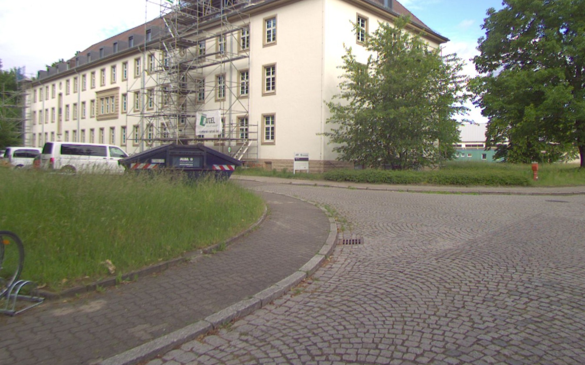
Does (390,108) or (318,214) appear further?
(390,108)

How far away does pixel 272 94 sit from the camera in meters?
30.7

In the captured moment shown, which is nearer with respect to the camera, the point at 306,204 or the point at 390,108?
the point at 306,204

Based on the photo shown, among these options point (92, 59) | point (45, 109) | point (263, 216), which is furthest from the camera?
point (45, 109)

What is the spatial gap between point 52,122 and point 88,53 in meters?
13.3

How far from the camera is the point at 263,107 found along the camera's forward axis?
31.4 metres

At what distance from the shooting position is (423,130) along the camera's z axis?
25692mm

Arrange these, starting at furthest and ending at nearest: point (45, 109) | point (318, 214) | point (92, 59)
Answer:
point (45, 109) → point (92, 59) → point (318, 214)

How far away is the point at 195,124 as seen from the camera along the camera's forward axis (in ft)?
106

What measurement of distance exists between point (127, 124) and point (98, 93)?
8.40 m

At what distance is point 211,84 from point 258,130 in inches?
285

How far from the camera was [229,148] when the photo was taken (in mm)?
29619

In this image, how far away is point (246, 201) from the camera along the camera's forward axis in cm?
1082

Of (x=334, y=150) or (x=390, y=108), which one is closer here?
(x=390, y=108)

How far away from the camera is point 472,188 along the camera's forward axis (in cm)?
1927

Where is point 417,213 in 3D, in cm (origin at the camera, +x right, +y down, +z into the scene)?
(311, 73, 1071)

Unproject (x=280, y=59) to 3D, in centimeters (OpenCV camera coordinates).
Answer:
(-86, -842, 3000)

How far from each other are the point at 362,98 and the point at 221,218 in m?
18.7

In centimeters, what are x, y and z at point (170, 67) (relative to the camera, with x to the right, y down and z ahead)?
(-997, -900, 3467)

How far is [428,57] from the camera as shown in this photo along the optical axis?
77.8 feet

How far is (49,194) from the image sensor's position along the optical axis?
6.44 meters

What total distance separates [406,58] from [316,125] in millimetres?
7552

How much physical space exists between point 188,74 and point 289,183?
839 inches
